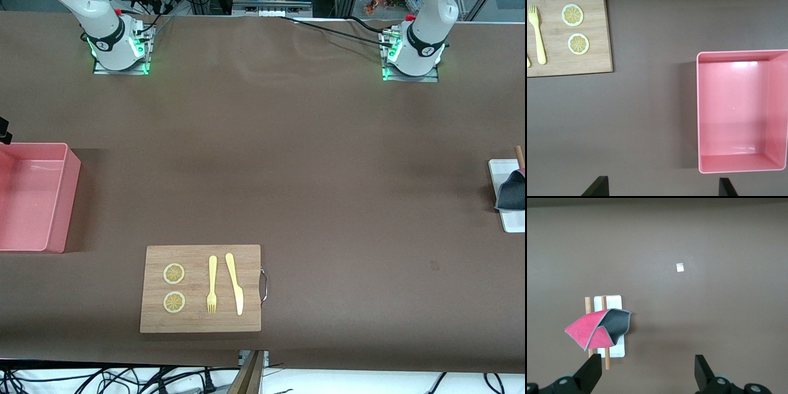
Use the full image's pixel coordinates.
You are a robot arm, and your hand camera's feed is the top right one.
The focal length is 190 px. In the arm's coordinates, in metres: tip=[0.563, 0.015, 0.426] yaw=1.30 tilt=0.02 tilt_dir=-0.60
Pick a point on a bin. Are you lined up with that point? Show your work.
Bin: pixel (742, 163)
Going straight down, the gripper lands at: (674, 113)
Gap right in the picture: about 0.200 m
Gap up in the picture: about -0.144 m
Picture right, in the arm's axes = (cos(yaw), sin(yaw)) = (cos(1.30), sin(1.30)) = (0.267, 0.964)
Picture up, in the arm's axes = (-sin(yaw), cos(yaw)) = (-0.964, 0.267)
Move = gap right * picture right + gap up * picture up = 0.200 * (0.267, 0.964) + (-0.144) * (-0.964, 0.267) = (0.192, 0.154) m
Goal = tip + move = (0.563, 0.015) + (0.192, 0.154) = (0.755, 0.169) m
Length of the move = sqrt(0.192^2 + 0.154^2) = 0.246 m
Lined up (within 0.02 m)? 0.246 >= 0.02, so no
